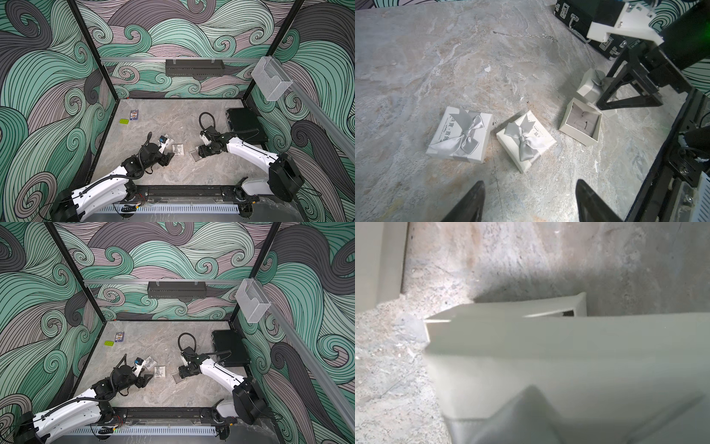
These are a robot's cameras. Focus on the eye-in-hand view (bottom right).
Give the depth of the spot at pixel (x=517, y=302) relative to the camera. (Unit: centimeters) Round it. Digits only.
16

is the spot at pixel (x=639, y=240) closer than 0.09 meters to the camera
nope

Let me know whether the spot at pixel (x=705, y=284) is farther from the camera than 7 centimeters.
yep

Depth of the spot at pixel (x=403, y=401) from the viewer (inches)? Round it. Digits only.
8

